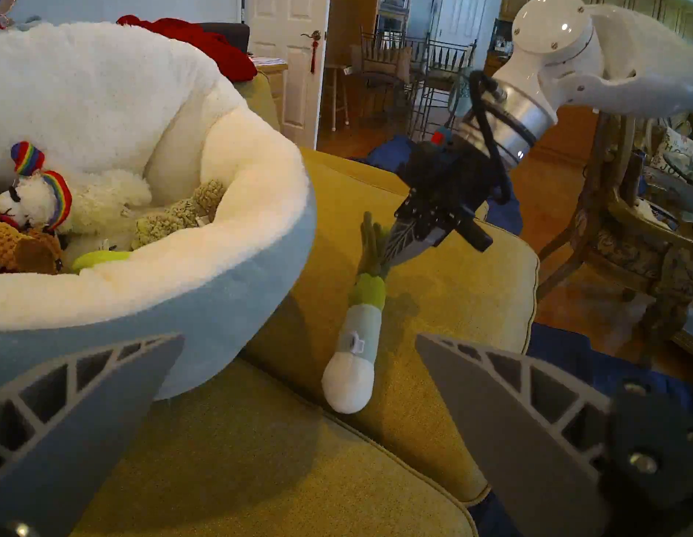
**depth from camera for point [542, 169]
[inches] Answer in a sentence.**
Point [542, 169] has a depth from the camera of 133.5 inches.

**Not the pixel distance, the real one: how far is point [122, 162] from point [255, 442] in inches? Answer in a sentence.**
Measured in 3D, the distance from point [122, 162] to point [255, 442] is 13.7 inches.

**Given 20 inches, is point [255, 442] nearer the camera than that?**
Yes

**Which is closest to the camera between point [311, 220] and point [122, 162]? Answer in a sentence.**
When point [311, 220] and point [122, 162] are compared by distance to the camera, the closer is point [311, 220].

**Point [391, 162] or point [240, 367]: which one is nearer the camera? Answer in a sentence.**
Looking at point [391, 162] and point [240, 367], the camera sits closer to point [240, 367].

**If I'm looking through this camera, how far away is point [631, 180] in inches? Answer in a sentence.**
The depth of point [631, 180] is 45.6 inches.

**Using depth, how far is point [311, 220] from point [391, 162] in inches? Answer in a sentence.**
Measured in 3D, the distance from point [311, 220] to point [391, 162] is 99.9 inches.

